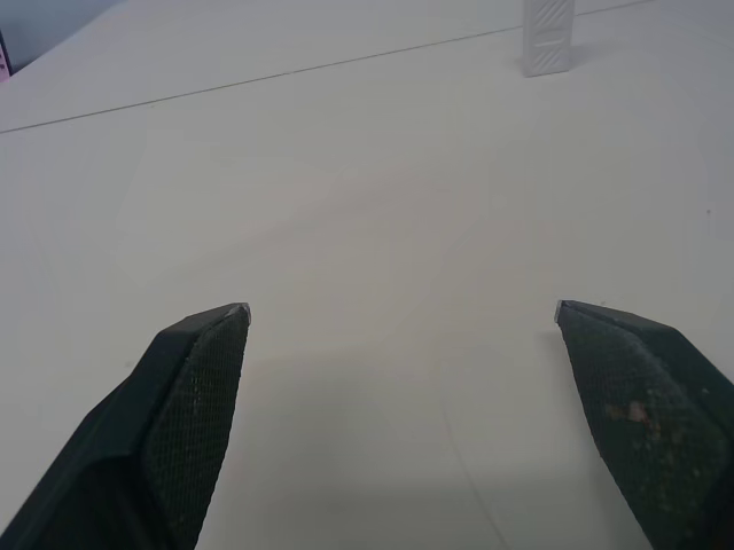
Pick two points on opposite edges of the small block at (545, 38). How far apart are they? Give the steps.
Actual size ≈ 2.3 cm
Opposite edges: (523, 38), (572, 39)
Apparent size = √((572 − 523)² + (39 − 38)²) = 49 px
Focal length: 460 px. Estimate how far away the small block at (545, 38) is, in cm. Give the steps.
Depth = focal length × actual size / apparent size = 460 × 2.3 / 49 = 21.6 cm
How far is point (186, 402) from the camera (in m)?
0.07
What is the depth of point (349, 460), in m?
0.10
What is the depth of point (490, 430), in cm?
10.2
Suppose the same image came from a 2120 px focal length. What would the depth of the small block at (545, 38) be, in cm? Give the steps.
Depth = focal length × actual size / apparent size = 2120 × 2.3 / 49 = 99.5 cm
